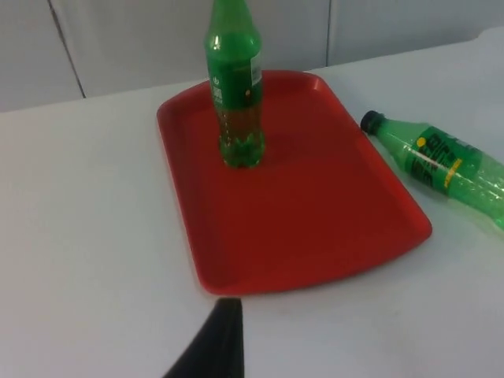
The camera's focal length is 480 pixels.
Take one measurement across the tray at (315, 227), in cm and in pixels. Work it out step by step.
Physical size ≈ 25.6 cm
Edge pixels: (178, 204), (378, 153)
Apparent size = √((378 − 178)² + (204 − 153)²) = 206 px
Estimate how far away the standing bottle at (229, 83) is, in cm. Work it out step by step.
Physical size ≈ 5.7 cm
Edge pixels: (210, 84), (262, 82)
Apparent size = √((262 − 210)² + (84 − 82)²) = 52 px
Depth = focal length × physical size / apparent size = 480 × 5.7 / 52 = 52.6 cm
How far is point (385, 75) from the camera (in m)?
0.76
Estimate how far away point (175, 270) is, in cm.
50.6
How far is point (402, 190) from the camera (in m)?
0.56
